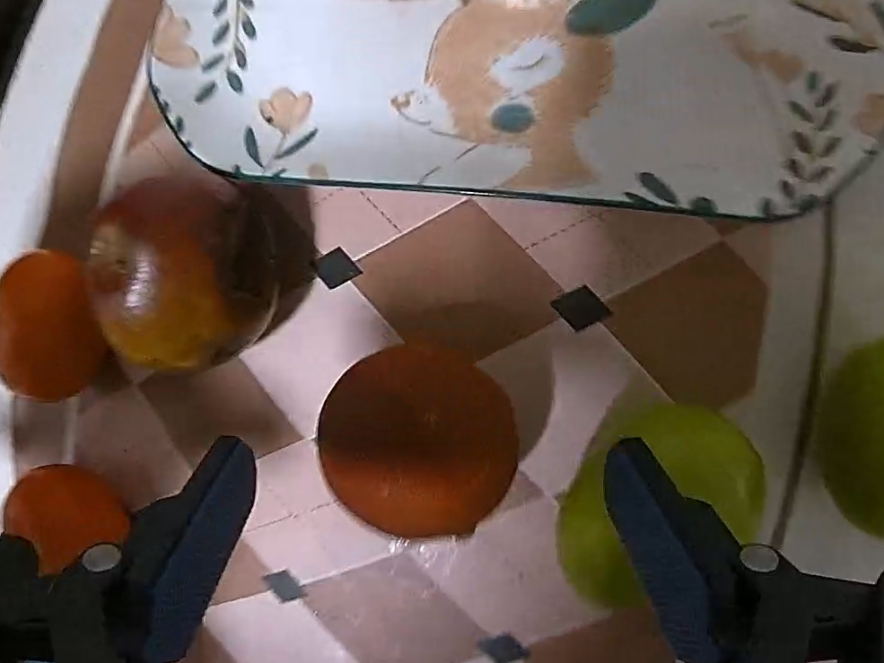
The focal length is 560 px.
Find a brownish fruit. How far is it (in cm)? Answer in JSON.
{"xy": [414, 427], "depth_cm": 12.5}
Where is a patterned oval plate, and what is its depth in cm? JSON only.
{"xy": [558, 71], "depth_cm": 16.6}
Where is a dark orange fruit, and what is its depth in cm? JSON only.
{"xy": [45, 338], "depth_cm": 16.7}
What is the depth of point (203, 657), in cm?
18.3
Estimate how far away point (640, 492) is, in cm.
9.1
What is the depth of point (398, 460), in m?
0.125
